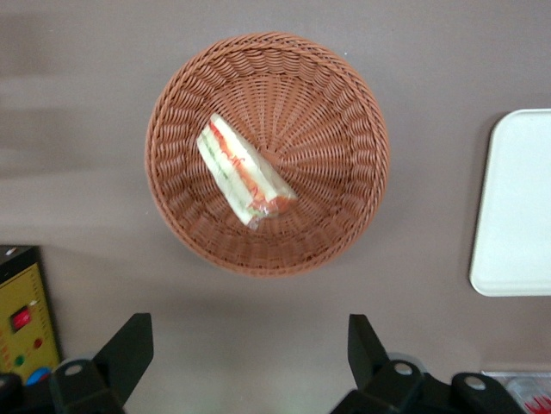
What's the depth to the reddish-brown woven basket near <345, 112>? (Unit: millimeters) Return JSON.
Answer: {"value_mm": 413}
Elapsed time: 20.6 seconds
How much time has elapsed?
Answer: The elapsed time is 20.6 seconds.
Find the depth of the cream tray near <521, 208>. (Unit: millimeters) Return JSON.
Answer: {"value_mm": 464}
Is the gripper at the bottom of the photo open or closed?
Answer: The gripper is open, with its two black fingers spread apart.
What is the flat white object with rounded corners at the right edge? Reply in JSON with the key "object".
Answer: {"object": "tray"}
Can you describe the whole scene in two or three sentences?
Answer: A round woven basket holding a wrapped sandwich sits on a plain grey surface. A white, rounded-corner tray is partly visible on the right, and a yellow and black box with coloured buttons or lights is at the lower left. Black gripper fingers reach in from the bottom edge.
